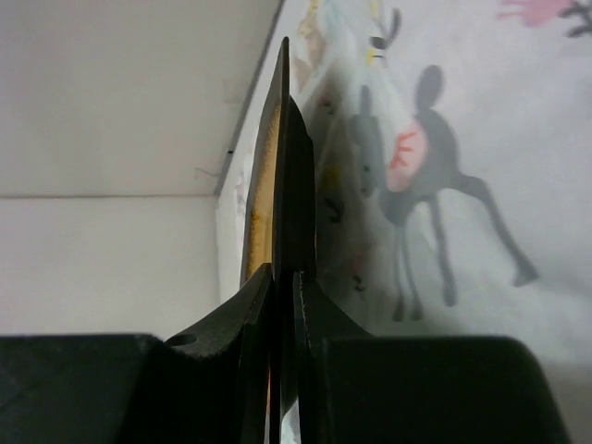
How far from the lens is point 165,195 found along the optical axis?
2.597 ft

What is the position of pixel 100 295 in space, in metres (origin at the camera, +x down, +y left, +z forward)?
(0.138, 0.386, 0.709)

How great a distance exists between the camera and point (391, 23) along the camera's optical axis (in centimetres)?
15.3

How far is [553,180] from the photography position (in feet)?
0.29

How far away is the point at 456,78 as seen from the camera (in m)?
0.12

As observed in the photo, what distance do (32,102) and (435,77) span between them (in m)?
0.53

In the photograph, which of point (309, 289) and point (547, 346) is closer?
point (547, 346)

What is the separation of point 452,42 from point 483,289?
8.1cm

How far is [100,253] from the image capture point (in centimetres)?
72.9

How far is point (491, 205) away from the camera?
0.10 metres

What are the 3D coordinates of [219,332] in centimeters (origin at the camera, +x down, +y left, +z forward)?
(2.4, 1.7, 8.0)

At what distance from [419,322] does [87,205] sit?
2.557 ft

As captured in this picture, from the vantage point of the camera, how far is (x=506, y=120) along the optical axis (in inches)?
3.95

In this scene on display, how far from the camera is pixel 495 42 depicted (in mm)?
104

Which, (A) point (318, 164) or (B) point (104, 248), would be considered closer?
(A) point (318, 164)

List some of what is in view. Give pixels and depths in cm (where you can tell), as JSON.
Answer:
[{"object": "plate", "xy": [279, 139]}, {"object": "placemat", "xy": [462, 111], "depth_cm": 11.6}]

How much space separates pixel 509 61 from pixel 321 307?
0.278 feet

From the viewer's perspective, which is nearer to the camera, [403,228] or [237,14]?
[403,228]
